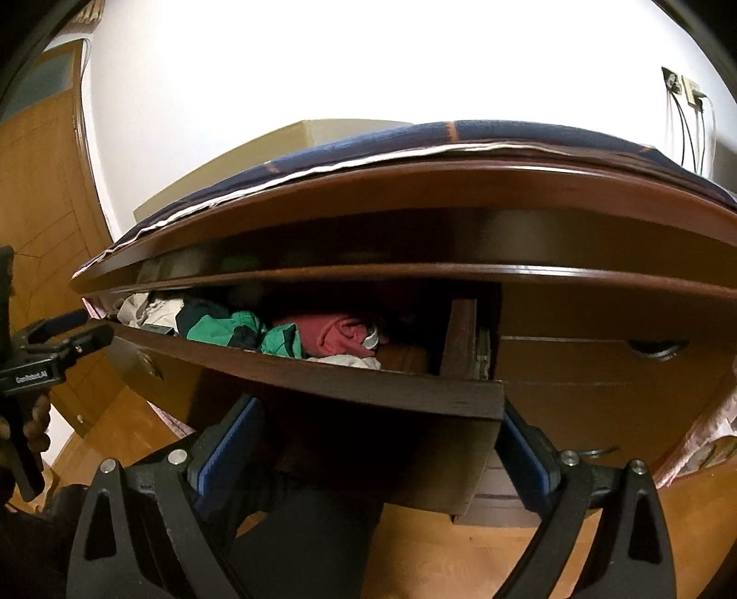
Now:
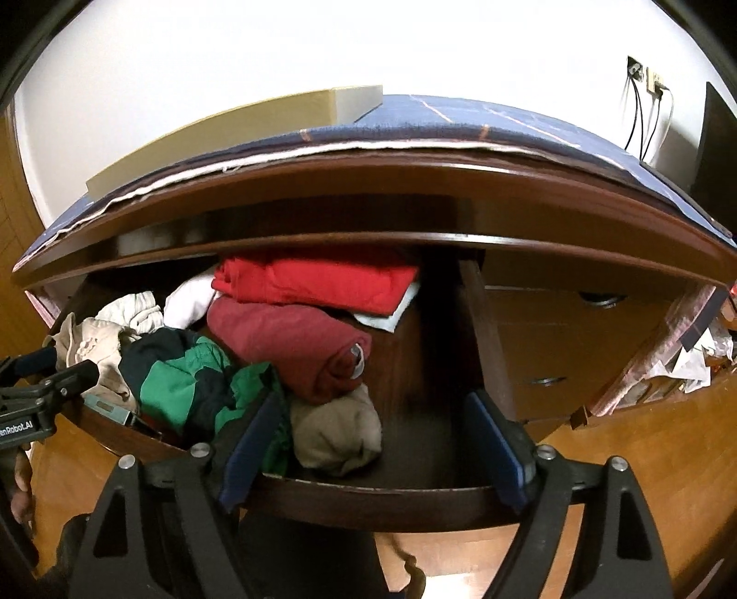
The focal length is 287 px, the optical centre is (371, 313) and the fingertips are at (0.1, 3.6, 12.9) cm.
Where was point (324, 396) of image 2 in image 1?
[331, 346]
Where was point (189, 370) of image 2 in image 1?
[230, 326]
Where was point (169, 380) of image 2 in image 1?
[212, 329]
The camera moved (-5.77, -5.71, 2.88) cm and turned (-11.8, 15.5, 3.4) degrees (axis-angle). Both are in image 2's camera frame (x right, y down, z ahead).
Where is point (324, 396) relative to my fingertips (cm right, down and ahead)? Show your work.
Match in image 1: (331, 346)
Lens distortion: small
With the camera's turn undone = (331, 346) rotated by (11.8, -15.5, -3.4) degrees = (247, 292)
Disparity in y = 292 - 396 = -104 px
Pixels from centre = 292 - 313 = -21 px
Depth = (focal length * move down - pixels from centre * move ahead) / disparity = (287 * (-5.71) - (-21) * 2.88) / (-104) = (-1638.77 - (-60.48)) / (-104) = -1578.29 / (-104) = 15.2 cm
Right of the camera ≈ -2.6 cm
Down from the camera ≈ 4.5 cm
Offset = (right, down, depth) - fingertips = (-2.6, 4.5, 15.2) - (0.1, 3.6, 12.9) = (-2.7, 0.9, 2.3) cm
Is that point where the fingertips would close? no
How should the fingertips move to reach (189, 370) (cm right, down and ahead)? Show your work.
Match in image 1: (230, 326)
Lens distortion: too large to triangulate
Estimated depth ≈ 15.2 cm
Right of the camera ≈ -11.5 cm
Down from the camera ≈ 3.6 cm
Offset = (right, down, depth) - fingertips = (-11.5, 3.6, 15.2) - (0.1, 3.6, 12.9) = (-11.6, 0.0, 2.3) cm
Is that point where the fingertips would close? no
